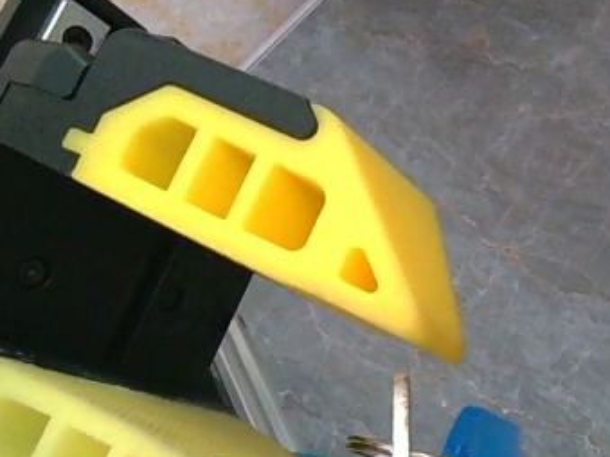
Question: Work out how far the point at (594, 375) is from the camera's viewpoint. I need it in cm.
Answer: 36.4

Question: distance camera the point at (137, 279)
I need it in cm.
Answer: 15.5

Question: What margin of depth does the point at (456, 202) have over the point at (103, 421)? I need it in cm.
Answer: 36.5

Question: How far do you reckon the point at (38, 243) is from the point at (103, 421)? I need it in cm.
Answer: 4.7

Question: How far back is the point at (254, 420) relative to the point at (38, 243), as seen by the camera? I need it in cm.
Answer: 35.4

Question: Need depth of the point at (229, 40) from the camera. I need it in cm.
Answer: 73.7

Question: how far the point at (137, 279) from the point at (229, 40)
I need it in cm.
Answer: 61.6

